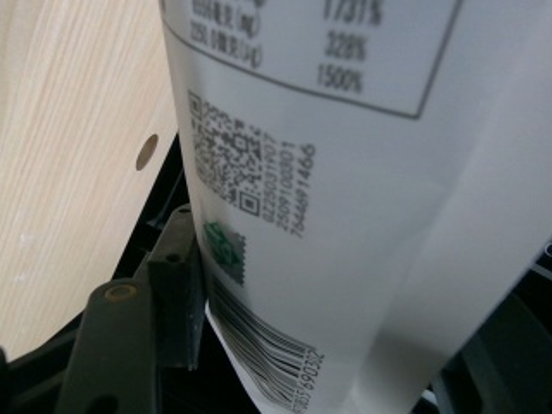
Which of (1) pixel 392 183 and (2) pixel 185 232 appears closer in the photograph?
(1) pixel 392 183

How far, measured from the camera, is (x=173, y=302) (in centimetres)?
7.7

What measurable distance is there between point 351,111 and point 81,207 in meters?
0.346

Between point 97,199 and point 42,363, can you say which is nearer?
point 42,363

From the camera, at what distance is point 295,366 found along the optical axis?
0.078m

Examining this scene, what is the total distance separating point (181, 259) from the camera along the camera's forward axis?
7.8 cm

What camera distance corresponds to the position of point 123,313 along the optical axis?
6.3 cm

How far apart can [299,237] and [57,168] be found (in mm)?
267

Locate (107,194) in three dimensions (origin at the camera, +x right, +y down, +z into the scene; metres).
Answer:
(-0.176, -0.014, 0.379)

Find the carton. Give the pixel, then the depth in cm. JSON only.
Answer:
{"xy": [364, 207], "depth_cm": 5.3}

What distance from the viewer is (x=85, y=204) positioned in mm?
340

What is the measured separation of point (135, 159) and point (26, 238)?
16.2cm

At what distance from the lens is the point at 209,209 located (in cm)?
6.6

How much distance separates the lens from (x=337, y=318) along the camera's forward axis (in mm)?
67

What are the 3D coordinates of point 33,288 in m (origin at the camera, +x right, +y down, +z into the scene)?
(-0.218, 0.074, 0.320)

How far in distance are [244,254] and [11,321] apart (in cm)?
34.1

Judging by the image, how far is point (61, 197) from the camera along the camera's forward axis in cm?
29.0

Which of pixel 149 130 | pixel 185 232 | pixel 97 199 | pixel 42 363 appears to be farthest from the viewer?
pixel 149 130
